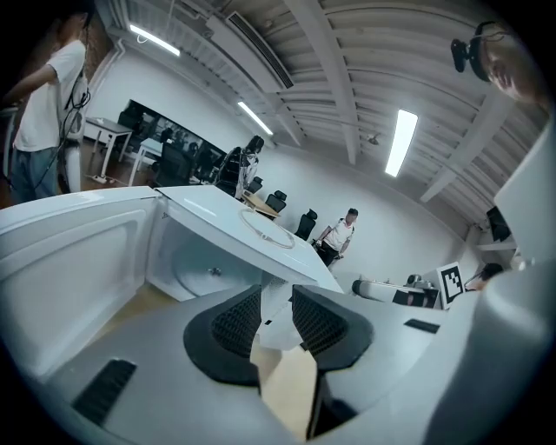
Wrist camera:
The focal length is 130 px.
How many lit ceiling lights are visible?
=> Three lit ceiling lights are visible.
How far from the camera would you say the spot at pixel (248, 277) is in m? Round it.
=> 0.5 m
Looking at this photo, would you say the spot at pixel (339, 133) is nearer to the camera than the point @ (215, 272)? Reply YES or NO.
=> NO
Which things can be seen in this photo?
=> The view includes a gripper, a white appliance-like object with an open panel, several people, office chairs, tables, ceiling lights and a black-and-white square marker.
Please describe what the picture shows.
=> A fisheye view shows a gripper with dark textured fingers in front of a white, open, box-like object, in a room with people, tables and office chairs beneath a pale beamed ceiling.
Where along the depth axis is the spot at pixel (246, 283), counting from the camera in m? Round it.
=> 0.4 m
